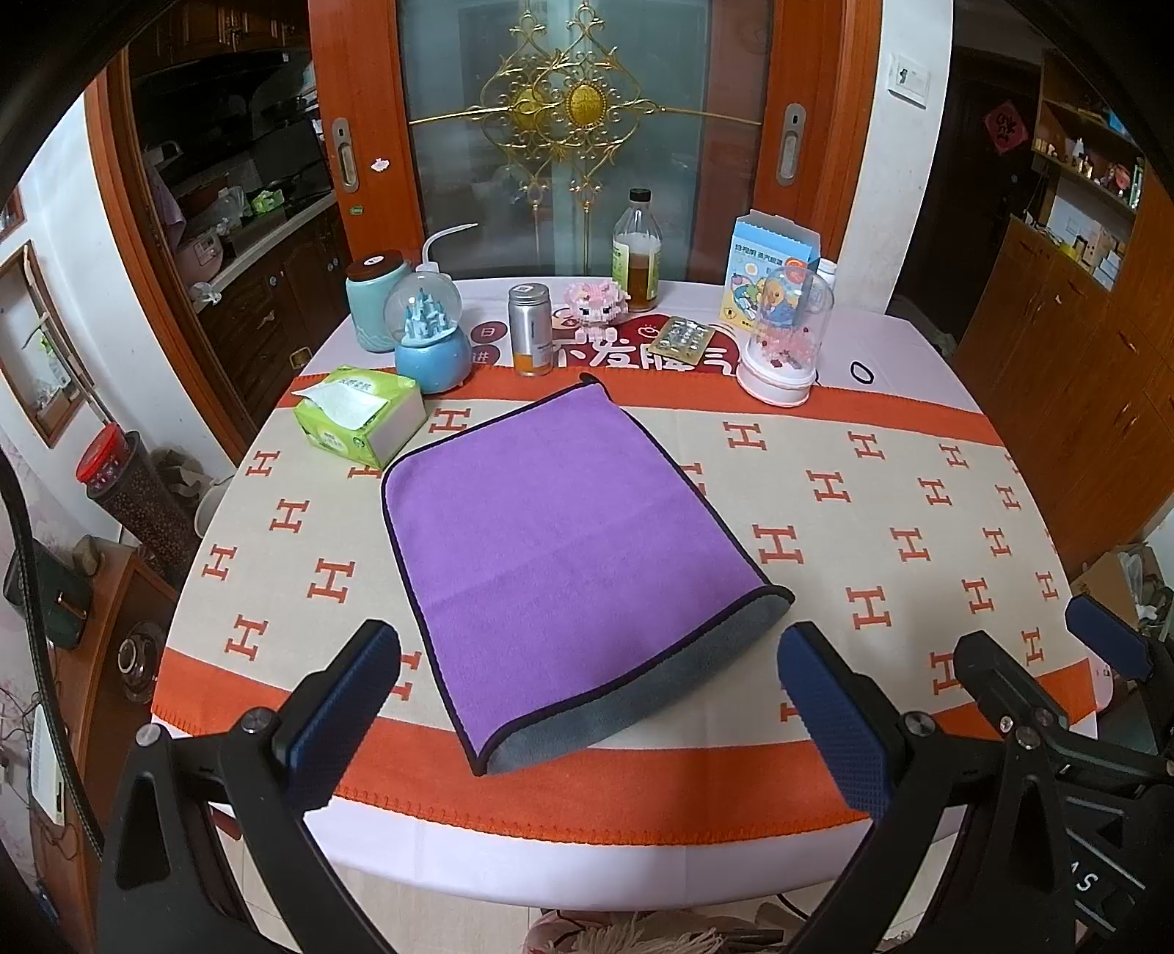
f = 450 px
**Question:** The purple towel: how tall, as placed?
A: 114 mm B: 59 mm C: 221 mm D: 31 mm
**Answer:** D

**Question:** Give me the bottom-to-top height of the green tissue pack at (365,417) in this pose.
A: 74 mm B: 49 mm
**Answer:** A

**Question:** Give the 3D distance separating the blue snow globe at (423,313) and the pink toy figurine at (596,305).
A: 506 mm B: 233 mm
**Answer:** B

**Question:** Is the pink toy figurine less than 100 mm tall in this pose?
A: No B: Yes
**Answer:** B

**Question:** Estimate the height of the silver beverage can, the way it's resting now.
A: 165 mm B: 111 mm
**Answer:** B

